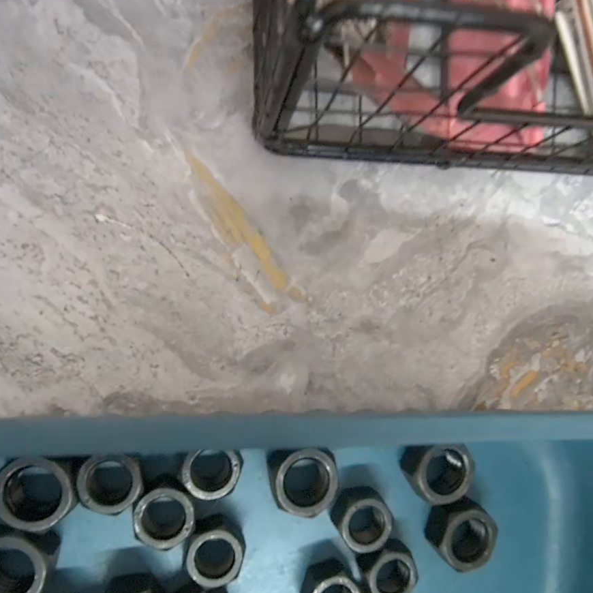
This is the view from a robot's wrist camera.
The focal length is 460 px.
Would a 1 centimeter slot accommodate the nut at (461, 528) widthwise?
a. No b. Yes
a. No
